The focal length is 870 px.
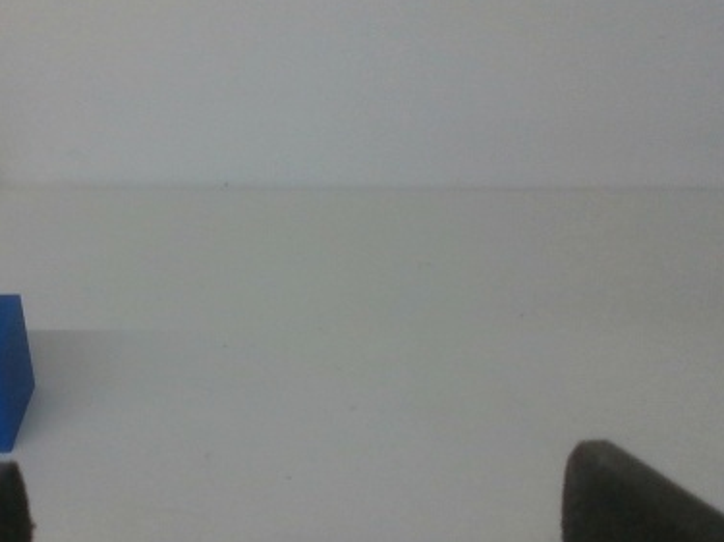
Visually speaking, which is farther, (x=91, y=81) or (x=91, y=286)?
(x=91, y=81)

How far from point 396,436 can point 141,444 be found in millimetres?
115

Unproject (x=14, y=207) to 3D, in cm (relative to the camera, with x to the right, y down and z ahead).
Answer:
(-24.8, -4.6, 60.9)

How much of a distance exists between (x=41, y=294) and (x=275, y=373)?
0.162 meters

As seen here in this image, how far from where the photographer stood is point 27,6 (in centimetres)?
57.1

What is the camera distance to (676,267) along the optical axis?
1.812 feet

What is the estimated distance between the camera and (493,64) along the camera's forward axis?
1.988ft

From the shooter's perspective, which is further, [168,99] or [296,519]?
[168,99]

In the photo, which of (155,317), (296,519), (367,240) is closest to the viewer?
(296,519)

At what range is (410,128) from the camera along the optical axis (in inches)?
24.56

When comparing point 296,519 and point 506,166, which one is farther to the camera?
point 506,166

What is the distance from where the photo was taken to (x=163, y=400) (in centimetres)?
41.4

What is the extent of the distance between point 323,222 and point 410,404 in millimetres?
210

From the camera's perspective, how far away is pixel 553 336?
1.563ft

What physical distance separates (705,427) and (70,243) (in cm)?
38.8

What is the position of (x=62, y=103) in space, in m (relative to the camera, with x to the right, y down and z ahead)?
(-0.210, -0.118, 0.603)

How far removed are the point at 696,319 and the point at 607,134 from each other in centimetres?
18.2

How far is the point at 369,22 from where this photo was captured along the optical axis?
0.588 meters

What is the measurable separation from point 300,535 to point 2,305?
170mm

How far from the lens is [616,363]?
1.494ft

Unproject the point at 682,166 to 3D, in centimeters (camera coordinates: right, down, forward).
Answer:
(22.6, -7.4, 64.7)

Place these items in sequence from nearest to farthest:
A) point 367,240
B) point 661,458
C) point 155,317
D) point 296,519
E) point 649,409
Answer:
point 296,519
point 661,458
point 649,409
point 155,317
point 367,240

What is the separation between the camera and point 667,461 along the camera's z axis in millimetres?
387
